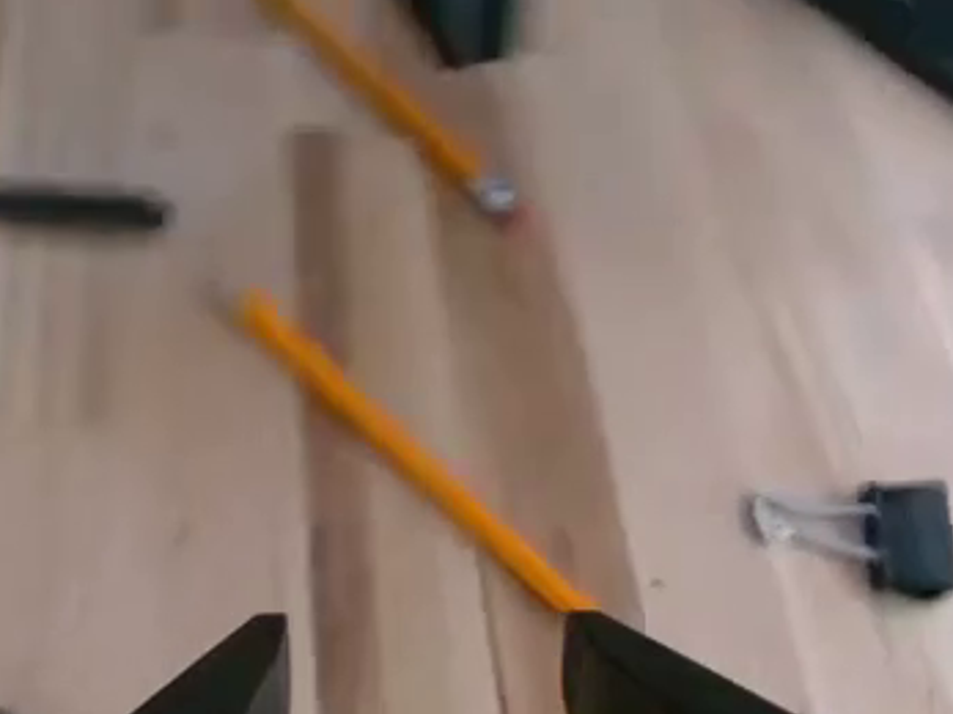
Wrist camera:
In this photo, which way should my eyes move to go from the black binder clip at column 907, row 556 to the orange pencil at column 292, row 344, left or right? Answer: left
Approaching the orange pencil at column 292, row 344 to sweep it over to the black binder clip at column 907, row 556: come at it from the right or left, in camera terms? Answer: left
